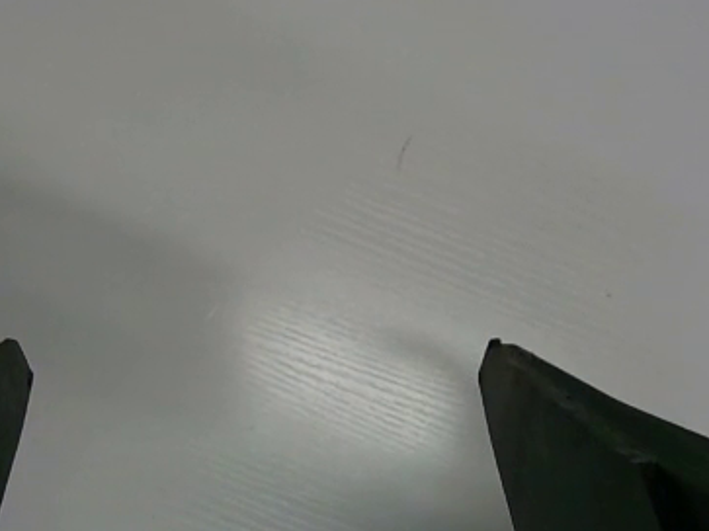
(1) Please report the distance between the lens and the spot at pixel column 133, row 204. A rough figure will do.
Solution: 13 inches
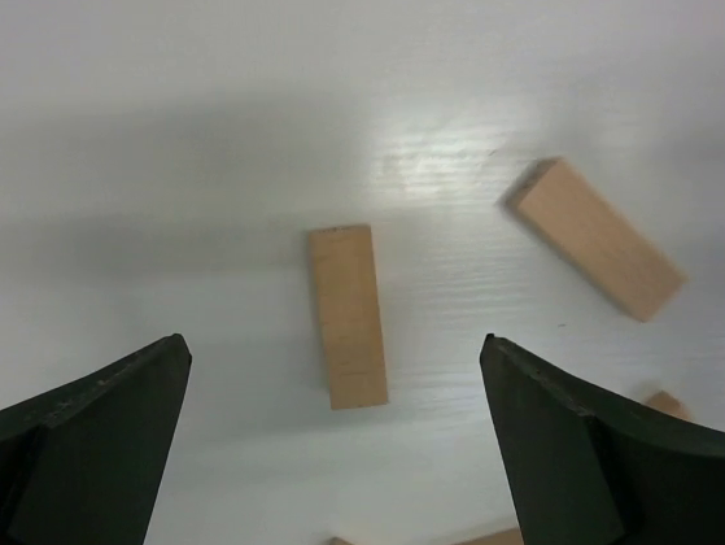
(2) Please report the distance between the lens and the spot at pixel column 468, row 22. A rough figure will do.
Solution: 8 inches
